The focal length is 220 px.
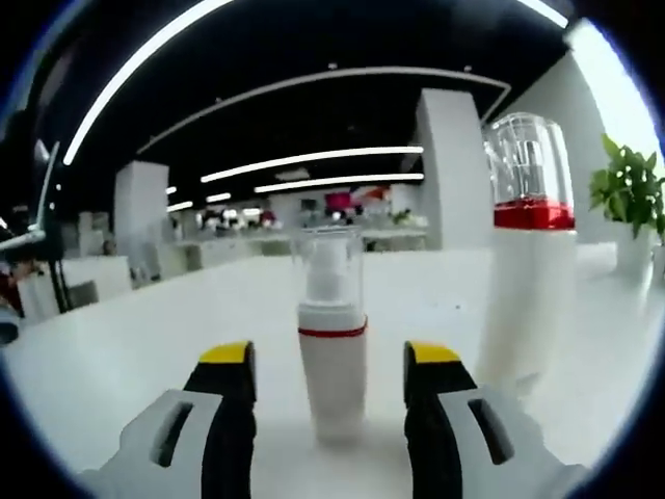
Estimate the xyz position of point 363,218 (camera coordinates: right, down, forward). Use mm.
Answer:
(659, -593, 4416)

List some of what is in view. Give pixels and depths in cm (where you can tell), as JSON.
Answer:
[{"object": "taller white bottle", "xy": [527, 282]}, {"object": "small white bottle", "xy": [333, 348], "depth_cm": 8.1}]

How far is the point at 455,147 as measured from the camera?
204.2 cm

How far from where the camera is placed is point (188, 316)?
281 mm

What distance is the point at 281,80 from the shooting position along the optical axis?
207.7 cm

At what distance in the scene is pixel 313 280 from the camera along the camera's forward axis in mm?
87

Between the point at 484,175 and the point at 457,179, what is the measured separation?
372mm

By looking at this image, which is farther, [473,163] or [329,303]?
[473,163]

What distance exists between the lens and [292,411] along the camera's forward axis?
0.120m

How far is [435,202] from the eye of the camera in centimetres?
233.7

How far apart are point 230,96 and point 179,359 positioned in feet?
10.408

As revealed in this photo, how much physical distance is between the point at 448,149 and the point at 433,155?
0.198m

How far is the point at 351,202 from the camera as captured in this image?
470.1 centimetres

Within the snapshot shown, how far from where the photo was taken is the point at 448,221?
2177 mm

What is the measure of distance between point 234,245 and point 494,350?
2.691 meters

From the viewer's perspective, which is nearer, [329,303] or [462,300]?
[329,303]

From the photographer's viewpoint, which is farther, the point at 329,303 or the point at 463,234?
the point at 463,234

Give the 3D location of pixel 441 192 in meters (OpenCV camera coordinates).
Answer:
(1.216, -0.609, 2.163)
